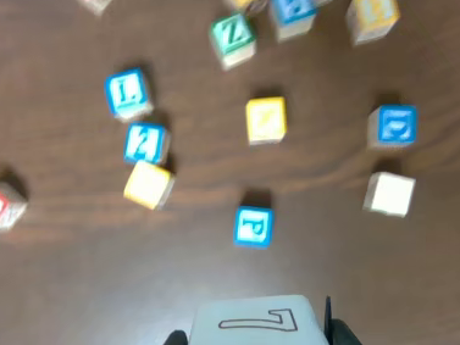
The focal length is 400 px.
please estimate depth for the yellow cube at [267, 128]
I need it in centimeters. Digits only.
33.1
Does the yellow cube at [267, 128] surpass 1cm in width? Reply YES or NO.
YES
